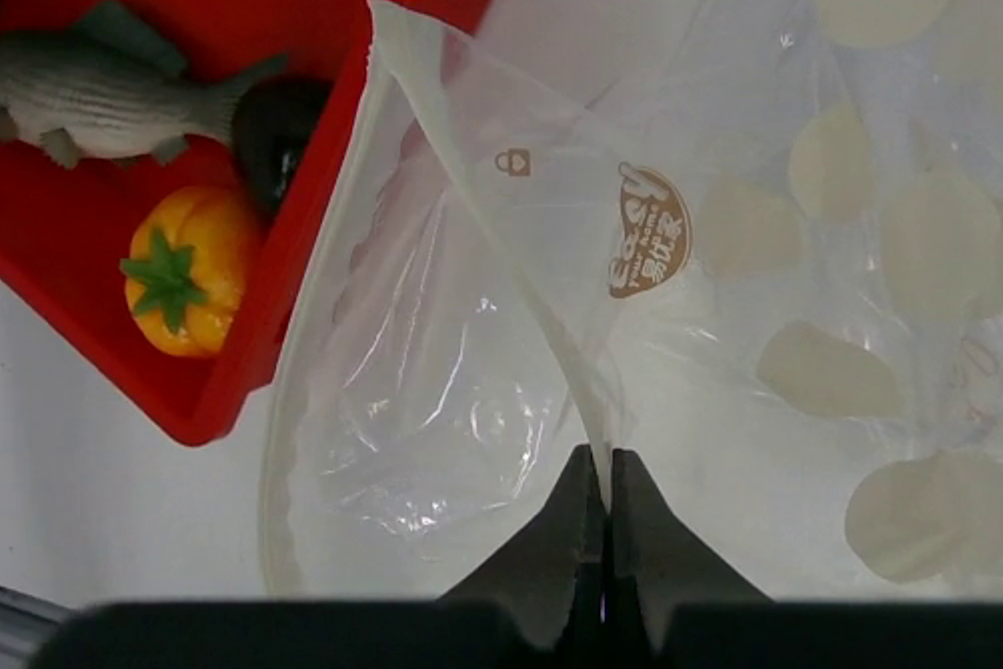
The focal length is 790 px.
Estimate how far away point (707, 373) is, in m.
0.360
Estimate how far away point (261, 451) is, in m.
0.438
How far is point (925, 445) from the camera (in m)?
0.329
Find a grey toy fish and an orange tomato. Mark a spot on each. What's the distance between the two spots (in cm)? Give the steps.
Grey toy fish: pixel (95, 89), depth ≈ 37.2 cm
Orange tomato: pixel (189, 265), depth ≈ 33.1 cm
Offset across the image ≈ 11.3 cm
Depth offset = 37.2 − 33.1 = 4.1 cm
Total distance = √(offset across the image² + depth offset²) = √(11.3² + 4.1²) = 12.0 cm
